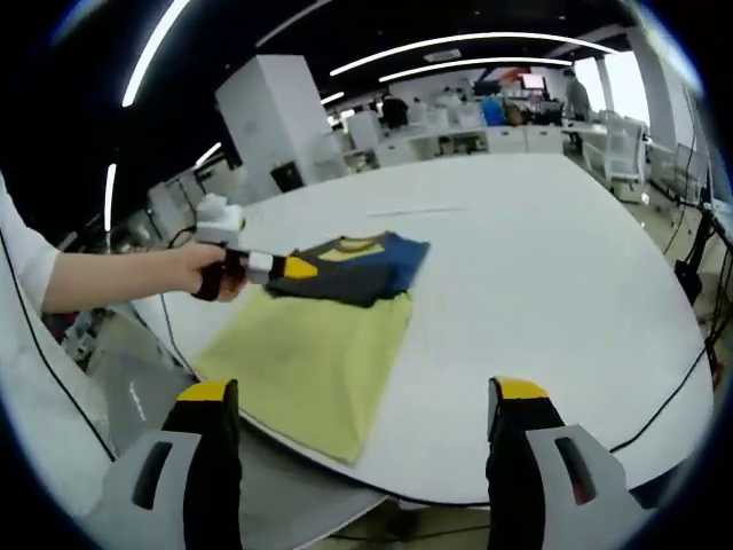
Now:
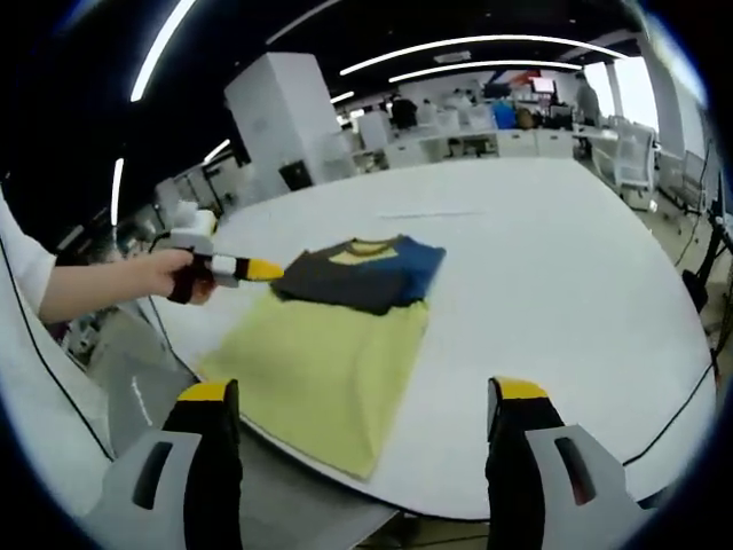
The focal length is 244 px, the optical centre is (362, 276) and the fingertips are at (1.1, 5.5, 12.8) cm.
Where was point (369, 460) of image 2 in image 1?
[355, 445]
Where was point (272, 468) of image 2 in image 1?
[263, 456]
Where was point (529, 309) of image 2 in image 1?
[513, 300]
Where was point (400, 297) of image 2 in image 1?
[385, 290]
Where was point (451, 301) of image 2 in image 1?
[437, 295]
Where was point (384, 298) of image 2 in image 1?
[370, 291]
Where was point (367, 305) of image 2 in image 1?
[353, 298]
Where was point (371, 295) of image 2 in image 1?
[358, 288]
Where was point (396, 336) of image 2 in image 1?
[381, 327]
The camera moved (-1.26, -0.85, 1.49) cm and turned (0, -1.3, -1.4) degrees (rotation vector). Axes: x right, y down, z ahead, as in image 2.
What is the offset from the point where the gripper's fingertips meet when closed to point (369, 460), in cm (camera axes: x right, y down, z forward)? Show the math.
In image 1: (355, 445)
Lens distortion: too large to triangulate
Estimated depth ≈ 18.7 cm
Right of the camera ≈ 0.7 cm
Down from the camera ≈ 17.8 cm
From the fingertips = (right, down, depth) − fingertips = (0.7, 17.8, 18.7) − (1.1, 5.5, 12.8) = (-0.4, 12.3, 5.9) cm
Would the fingertips close on that exact spot? no
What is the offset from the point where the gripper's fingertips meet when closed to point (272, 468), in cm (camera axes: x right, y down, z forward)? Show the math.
In image 1: (263, 456)
Lens distortion: too large to triangulate
Estimated depth ≈ 21.1 cm
Right of the camera ≈ -11.0 cm
Down from the camera ≈ 23.2 cm
From the fingertips = (right, down, depth) − fingertips = (-11.0, 23.2, 21.1) − (1.1, 5.5, 12.8) = (-12.1, 17.7, 8.3) cm
Would the fingertips close on that exact spot? no
